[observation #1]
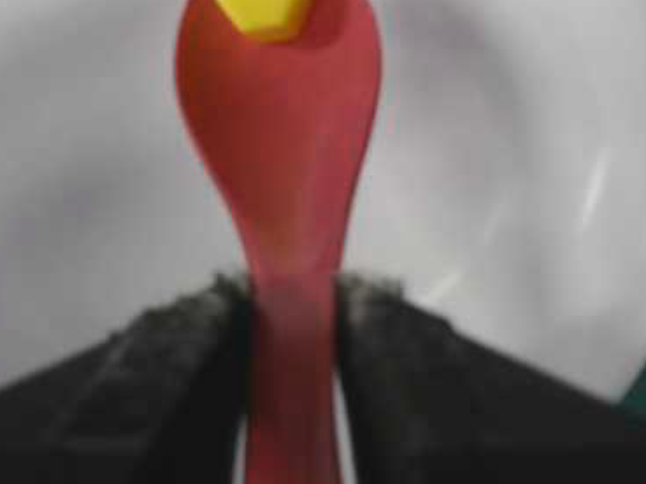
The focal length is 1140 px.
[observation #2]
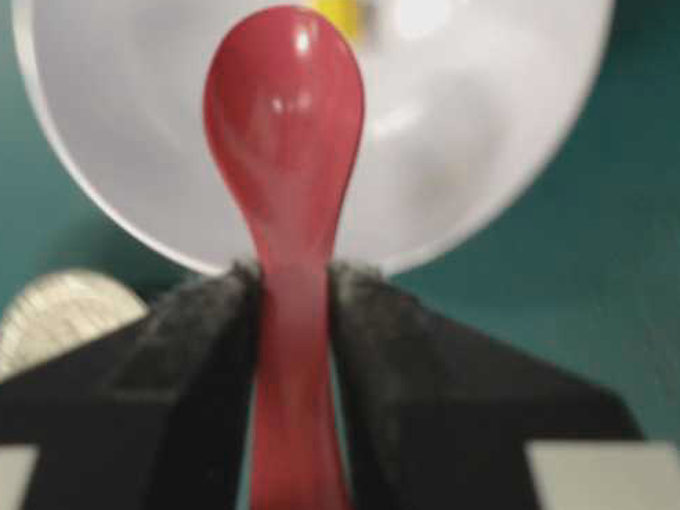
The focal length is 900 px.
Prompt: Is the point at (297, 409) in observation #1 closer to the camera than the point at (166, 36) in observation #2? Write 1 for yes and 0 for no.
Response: 1

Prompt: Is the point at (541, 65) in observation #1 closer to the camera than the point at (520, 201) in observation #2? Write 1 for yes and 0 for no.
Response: 1

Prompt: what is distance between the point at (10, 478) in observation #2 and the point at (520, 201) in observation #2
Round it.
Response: Roughly 22 centimeters

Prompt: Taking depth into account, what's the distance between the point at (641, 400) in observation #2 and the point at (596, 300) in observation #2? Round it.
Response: Roughly 3 centimeters

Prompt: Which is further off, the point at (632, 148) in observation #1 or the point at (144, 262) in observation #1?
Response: The point at (144, 262) in observation #1

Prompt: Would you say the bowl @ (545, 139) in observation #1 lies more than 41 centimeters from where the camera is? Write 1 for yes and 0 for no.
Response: 0

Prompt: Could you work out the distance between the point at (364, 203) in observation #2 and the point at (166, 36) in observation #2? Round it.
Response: Roughly 8 centimeters

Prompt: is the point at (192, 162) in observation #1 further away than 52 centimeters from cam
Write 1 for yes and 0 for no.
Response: 0

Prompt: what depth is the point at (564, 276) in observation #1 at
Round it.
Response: Roughly 22 centimeters

